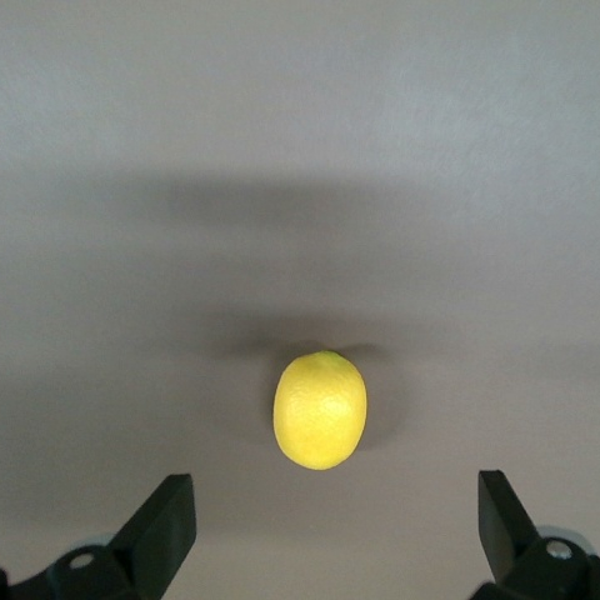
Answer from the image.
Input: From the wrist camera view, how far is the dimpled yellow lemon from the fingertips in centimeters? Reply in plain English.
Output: About 11.8 cm.
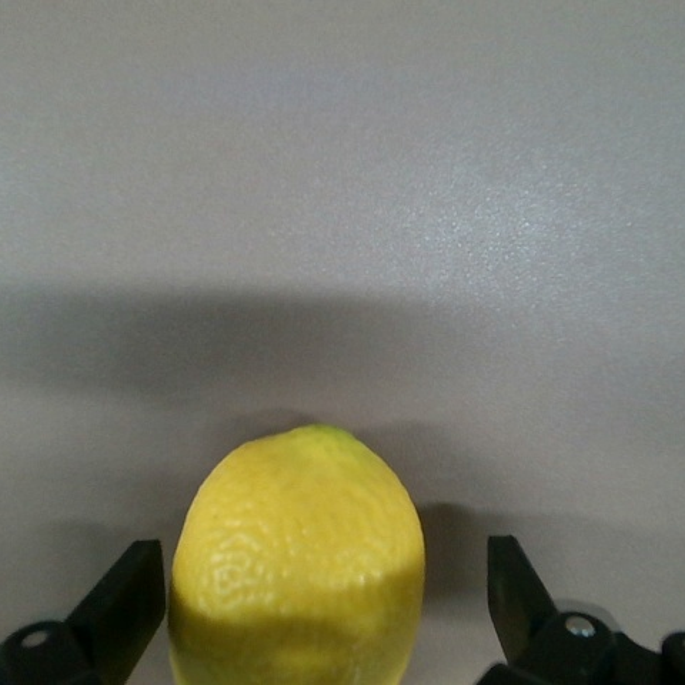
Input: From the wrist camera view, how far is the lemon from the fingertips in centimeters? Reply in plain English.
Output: About 5.1 cm.
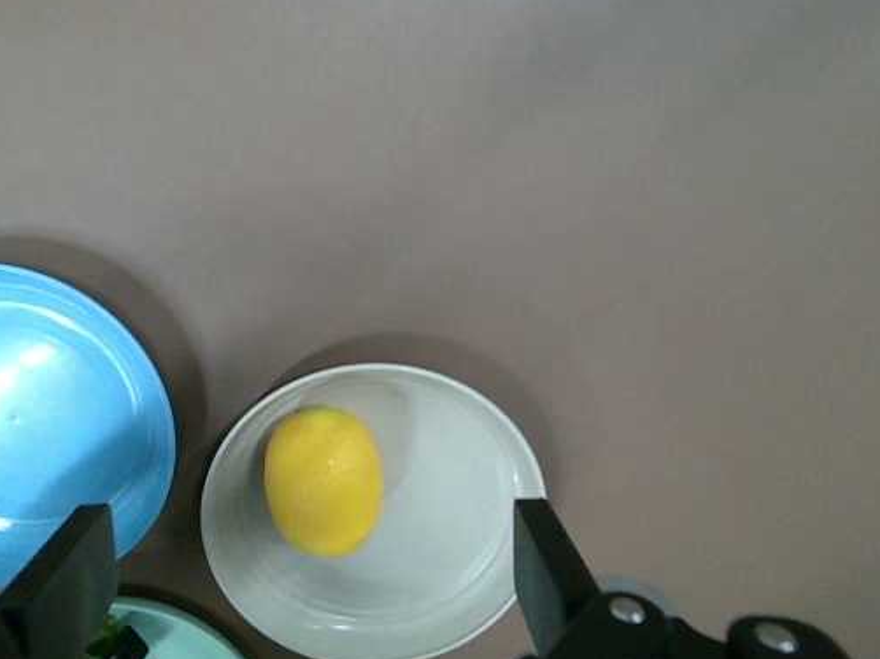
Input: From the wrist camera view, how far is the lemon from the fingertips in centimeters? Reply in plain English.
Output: About 18.3 cm.
